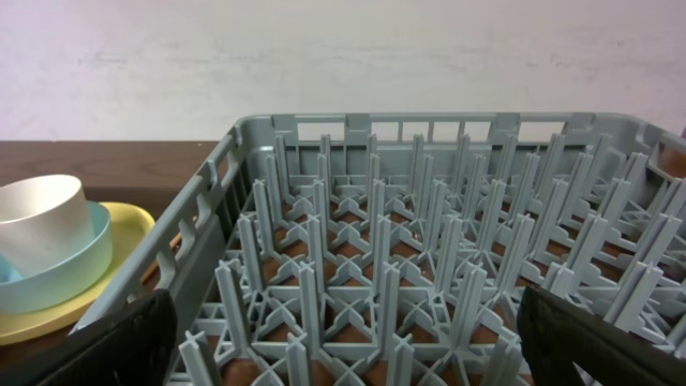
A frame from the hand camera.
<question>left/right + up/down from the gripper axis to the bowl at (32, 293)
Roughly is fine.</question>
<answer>Shift 249 millimeters left and 119 millimeters down.</answer>
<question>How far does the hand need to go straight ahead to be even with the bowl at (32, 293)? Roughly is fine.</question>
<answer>145 millimeters forward.</answer>
